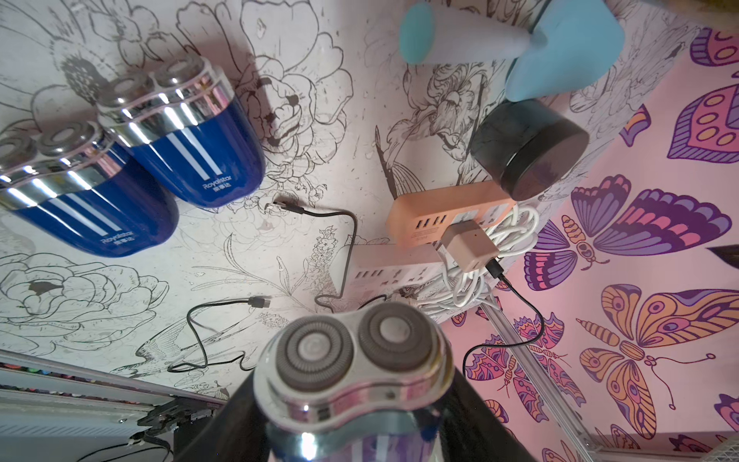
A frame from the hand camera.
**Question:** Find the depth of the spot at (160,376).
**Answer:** 34.0 centimetres.

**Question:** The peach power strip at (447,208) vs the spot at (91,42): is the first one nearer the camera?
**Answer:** No.

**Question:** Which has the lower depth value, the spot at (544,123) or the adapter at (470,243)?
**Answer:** The spot at (544,123).

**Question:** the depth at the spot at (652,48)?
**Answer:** 26.3 centimetres.

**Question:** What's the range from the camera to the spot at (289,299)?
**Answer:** 32.9 centimetres.

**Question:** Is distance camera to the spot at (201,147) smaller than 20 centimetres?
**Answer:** Yes.

